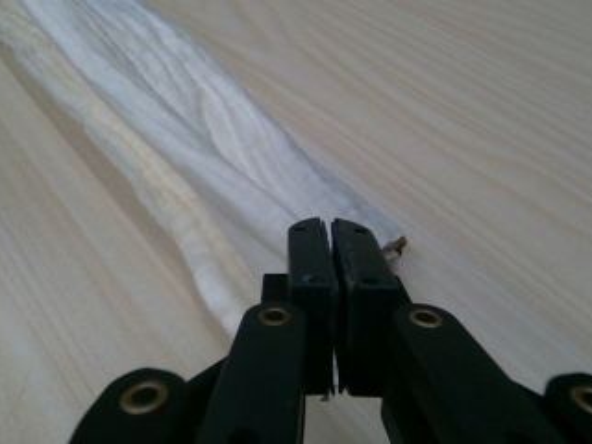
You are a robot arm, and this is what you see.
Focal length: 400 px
The cloth at <174, 150> nearer to the lens than the spot at <531, 28>?

Yes.

how far is it the cloth at <174, 150> to the spot at <87, 291>
I need it in centimetres. Leave out the unit.

6.6

quick q: the spot at <241, 291> farther from cam than the spot at <583, 419>?

Yes.

Please compute the straight-line distance between the spot at <241, 291> and the spot at <430, 219>. I need it in centimetres. Leave out the unit.

8.4

